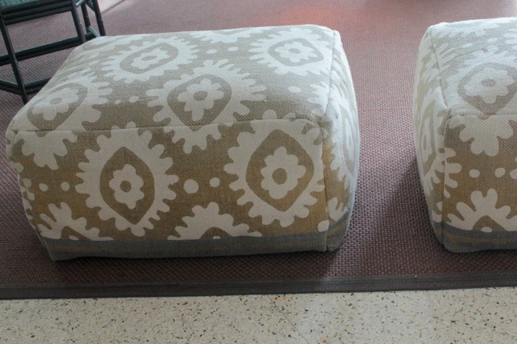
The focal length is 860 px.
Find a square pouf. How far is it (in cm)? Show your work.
Position in the image: (191, 146)
Edges: (14, 165), (357, 126)
Span in pixels = √((357 - 14)² + (165 - 126)²) = 345 px
Physical span ≈ 68.0 cm
Distance from the camera = focal length · physical span / span in pixels = 860 · 68.0 / 345 = 169.5 cm
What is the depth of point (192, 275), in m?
1.747
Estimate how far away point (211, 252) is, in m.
1.758
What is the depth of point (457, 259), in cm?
173.3
